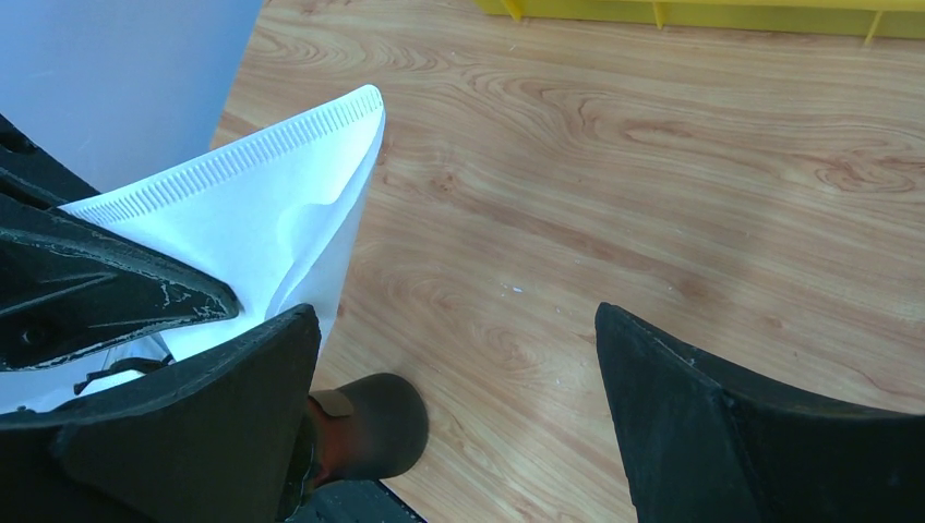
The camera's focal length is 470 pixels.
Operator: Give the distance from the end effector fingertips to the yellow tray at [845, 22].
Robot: Roughly 12.5 inches
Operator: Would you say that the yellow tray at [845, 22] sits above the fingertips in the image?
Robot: Yes
